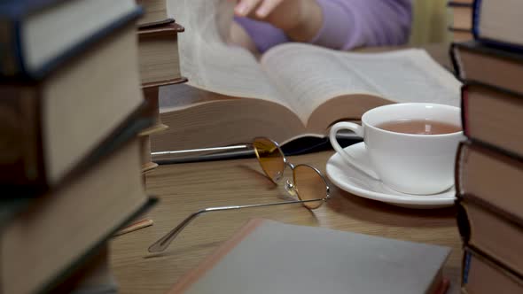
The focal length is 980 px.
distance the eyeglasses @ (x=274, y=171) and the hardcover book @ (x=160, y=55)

14.6 centimetres

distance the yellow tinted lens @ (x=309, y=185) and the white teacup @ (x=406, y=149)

7.9 centimetres

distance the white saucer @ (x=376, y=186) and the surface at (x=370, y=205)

3.3 centimetres

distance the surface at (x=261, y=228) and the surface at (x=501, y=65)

20.4 centimetres

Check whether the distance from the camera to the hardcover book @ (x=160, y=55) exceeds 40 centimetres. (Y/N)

Y

